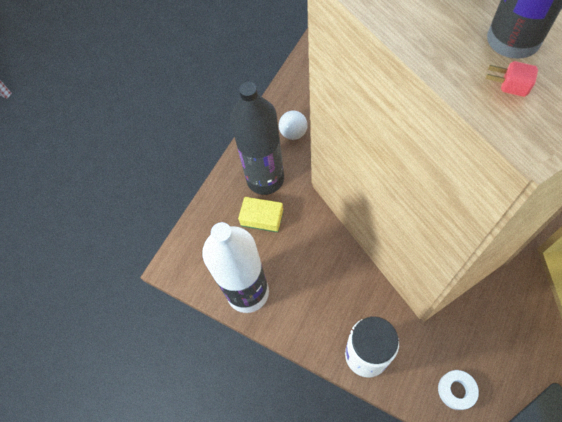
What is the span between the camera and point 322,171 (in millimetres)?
988

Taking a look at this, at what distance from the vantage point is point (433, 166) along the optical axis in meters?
0.601

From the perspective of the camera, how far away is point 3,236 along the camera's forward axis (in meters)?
1.975

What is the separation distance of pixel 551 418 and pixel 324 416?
868 mm

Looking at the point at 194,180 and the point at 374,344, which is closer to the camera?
the point at 374,344

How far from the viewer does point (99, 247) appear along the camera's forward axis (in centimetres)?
192.4

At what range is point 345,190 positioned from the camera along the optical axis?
0.931 meters

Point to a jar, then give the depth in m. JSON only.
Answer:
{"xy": [371, 346], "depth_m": 0.797}

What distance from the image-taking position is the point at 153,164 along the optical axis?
2.078 meters

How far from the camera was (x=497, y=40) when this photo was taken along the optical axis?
525 millimetres

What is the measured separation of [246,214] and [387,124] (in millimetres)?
469

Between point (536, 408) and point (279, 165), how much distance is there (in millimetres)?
662

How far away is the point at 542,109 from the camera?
19.64 inches

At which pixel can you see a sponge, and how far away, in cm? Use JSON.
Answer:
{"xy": [261, 214], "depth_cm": 104.2}

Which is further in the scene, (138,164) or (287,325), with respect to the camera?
(138,164)

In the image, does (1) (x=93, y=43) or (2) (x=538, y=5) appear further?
(1) (x=93, y=43)

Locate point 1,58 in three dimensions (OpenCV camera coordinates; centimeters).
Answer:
(-137.5, -74.9, 240.8)

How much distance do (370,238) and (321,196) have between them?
0.182 m

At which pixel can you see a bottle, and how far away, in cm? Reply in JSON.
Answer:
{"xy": [258, 141], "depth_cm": 91.4}

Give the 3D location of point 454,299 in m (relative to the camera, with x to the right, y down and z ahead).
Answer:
(0.346, 0.177, 0.974)
